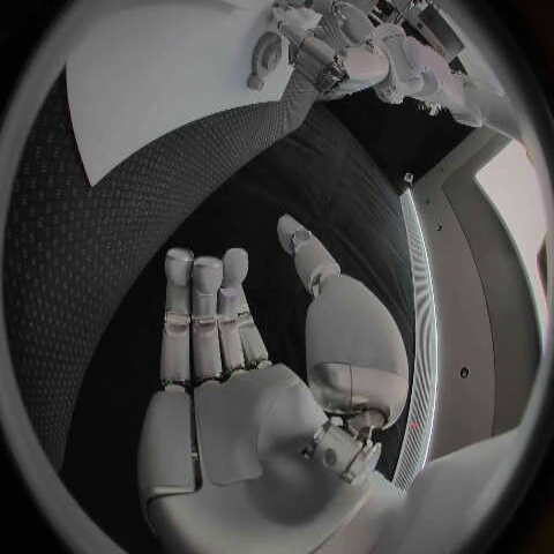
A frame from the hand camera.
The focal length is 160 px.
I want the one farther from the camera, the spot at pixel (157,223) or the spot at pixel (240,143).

The spot at pixel (240,143)

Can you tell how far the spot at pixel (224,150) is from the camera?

24.4 centimeters

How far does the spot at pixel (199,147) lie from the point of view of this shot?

18.0 centimeters

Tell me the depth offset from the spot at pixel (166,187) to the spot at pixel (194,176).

4.3 centimeters

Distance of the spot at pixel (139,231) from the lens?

15.8 centimeters

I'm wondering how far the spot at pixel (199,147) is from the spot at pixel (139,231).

12.7 centimeters

